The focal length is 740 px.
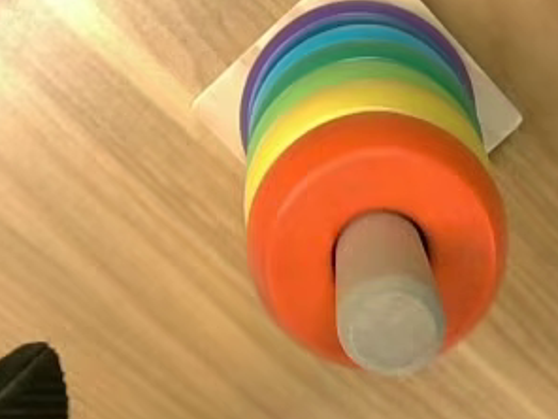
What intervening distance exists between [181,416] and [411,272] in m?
0.237

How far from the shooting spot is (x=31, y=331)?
308mm

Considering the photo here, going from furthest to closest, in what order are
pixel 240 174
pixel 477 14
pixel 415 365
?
pixel 240 174, pixel 477 14, pixel 415 365

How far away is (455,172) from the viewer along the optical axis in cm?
11.7

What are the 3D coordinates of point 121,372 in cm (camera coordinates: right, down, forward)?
(-6.3, 6.5, 31.0)

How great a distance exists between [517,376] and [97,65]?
20.6 cm

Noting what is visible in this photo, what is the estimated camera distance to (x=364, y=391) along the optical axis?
1.007 ft

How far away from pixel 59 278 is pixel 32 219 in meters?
0.026

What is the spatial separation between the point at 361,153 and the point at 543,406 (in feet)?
0.755

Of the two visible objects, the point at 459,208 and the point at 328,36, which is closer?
the point at 459,208

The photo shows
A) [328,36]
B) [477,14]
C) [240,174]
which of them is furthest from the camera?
[240,174]

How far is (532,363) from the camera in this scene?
0.980 ft

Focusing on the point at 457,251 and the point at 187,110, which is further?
the point at 187,110

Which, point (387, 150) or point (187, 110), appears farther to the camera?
point (187, 110)

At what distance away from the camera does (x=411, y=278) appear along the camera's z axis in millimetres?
96

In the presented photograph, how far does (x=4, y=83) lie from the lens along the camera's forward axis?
277 mm

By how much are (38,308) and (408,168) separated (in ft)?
0.741

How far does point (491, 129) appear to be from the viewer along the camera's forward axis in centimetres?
25.1

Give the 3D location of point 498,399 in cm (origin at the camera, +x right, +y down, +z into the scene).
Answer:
(9.0, 7.7, 30.4)

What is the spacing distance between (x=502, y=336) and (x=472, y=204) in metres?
0.194

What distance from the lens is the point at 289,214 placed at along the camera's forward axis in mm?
119

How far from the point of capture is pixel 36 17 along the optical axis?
26.9cm

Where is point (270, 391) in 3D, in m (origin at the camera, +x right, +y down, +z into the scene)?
(-0.003, 0.073, 0.309)
